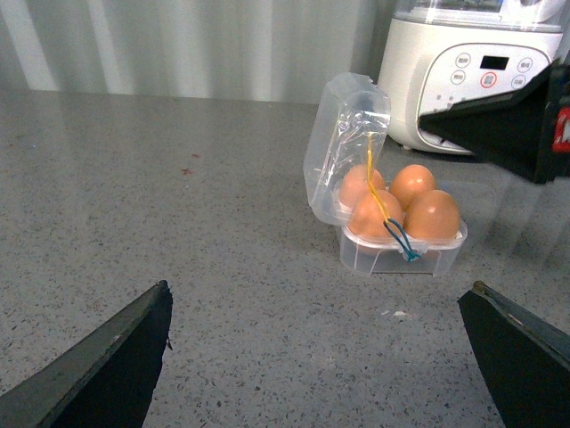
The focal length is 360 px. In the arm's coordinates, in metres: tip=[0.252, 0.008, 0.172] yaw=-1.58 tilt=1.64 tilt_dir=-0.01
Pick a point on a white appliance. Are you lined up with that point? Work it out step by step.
White appliance: at (463, 72)
Going straight down, the gripper lands: below the picture
Gap right in the picture ≈ 0.210 m
Gap up in the picture ≈ 0.377 m
Picture right, in the arm's axes = (cos(yaw), sin(yaw)) = (cos(-1.58), sin(-1.58)) = (-0.009, -1.000)
Picture up, in the arm's axes = (-sin(yaw), cos(yaw)) = (1.000, -0.009)
Move = gap right · picture right + gap up · picture up = 0.210 · (-0.009, -1.000) + 0.377 · (1.000, -0.009) = (0.375, -0.213) m
New position = tip + move = (0.252, 0.008) + (0.375, -0.213) = (0.627, -0.205) m
Length of the move = √(0.375² + (-0.213)²) = 0.431 m
Lined up (within 0.02 m)? 0.431 ≥ 0.02, so no
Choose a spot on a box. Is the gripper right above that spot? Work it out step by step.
Box: at (370, 257)
Going straight down, the gripper lands: below the picture
Gap right in the picture ≈ 0.060 m
Gap up in the picture ≈ 0.147 m
Picture right, in the arm's axes = (cos(yaw), sin(yaw)) = (cos(-1.58), sin(-1.58)) = (-0.009, -1.000)
Picture up, in the arm's axes = (-sin(yaw), cos(yaw)) = (1.000, -0.009)
Move = gap right · picture right + gap up · picture up = 0.060 · (-0.009, -1.000) + 0.147 · (1.000, -0.009) = (0.146, -0.061) m
New position = tip + move = (0.252, 0.008) + (0.146, -0.061) = (0.398, -0.053) m
Length of the move = √(0.146² + (-0.061)²) = 0.158 m
Lined up (within 0.02 m)? 0.158 ≥ 0.02, so no
